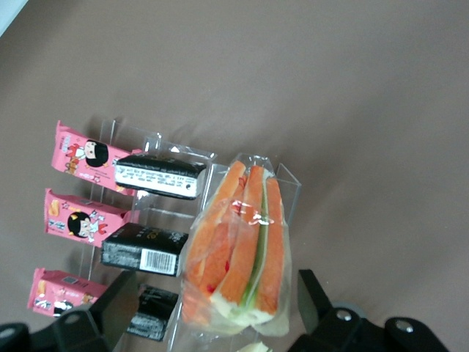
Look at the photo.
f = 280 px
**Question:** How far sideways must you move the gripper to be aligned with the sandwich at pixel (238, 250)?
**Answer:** 1.0 centimeters to the right

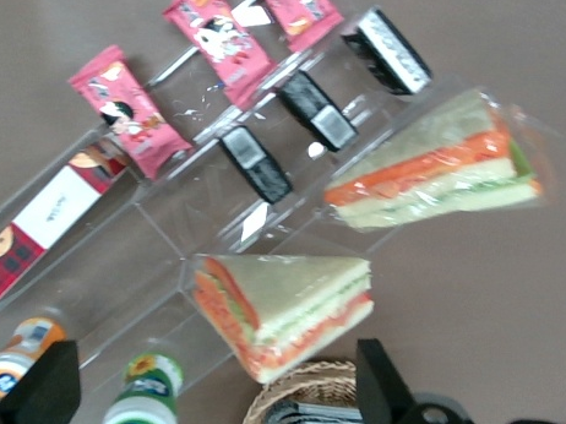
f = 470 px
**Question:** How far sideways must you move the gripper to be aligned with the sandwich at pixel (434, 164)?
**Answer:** 13.0 centimeters to the right

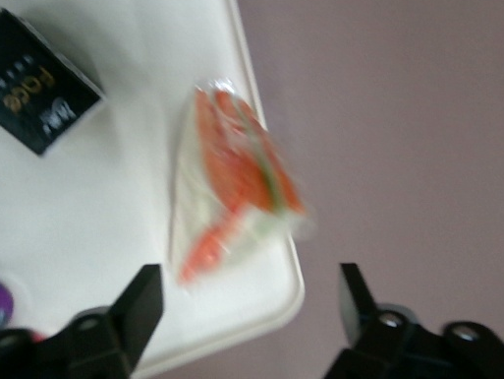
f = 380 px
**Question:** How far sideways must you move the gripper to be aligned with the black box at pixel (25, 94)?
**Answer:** 14.1 centimeters to the left

